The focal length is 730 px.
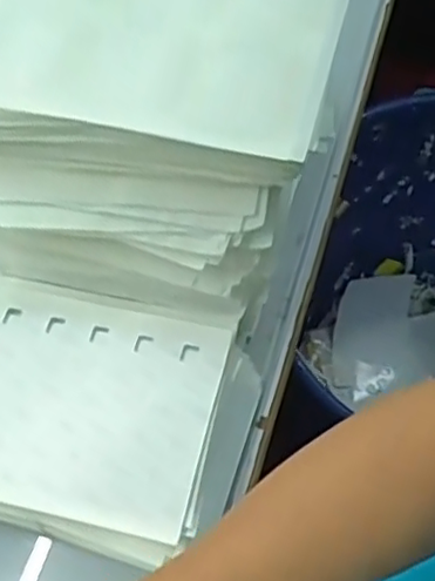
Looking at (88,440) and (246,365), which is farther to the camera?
(246,365)

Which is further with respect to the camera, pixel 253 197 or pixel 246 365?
pixel 246 365

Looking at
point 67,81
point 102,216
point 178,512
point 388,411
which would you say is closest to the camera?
point 388,411

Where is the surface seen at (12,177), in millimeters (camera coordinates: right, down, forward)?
(-158, -86, 566)

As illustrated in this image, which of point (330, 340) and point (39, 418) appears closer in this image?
point (39, 418)

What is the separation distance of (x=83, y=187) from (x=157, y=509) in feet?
0.81

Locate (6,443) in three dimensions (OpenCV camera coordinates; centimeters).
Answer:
(-15.7, 11.3, 53.5)

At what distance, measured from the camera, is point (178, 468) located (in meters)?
0.51

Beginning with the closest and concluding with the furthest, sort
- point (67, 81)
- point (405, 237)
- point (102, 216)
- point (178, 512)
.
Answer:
point (178, 512)
point (102, 216)
point (67, 81)
point (405, 237)

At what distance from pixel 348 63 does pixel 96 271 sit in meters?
0.41

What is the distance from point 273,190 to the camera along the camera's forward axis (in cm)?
54.8

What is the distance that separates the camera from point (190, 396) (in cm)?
54.3

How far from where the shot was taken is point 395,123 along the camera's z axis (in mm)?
1045

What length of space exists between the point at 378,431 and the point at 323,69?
1.038 ft

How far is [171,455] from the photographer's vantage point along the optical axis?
1.709ft

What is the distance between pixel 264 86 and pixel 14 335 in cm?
27.5

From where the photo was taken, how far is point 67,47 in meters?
0.62

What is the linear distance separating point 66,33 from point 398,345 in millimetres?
889

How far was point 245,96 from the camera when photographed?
22.74 inches

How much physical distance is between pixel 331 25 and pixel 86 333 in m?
0.30

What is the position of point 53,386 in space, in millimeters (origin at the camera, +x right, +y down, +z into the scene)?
(-126, 74, 555)

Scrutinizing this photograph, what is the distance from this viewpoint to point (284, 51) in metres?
0.57

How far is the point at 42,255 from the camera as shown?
1.971 feet
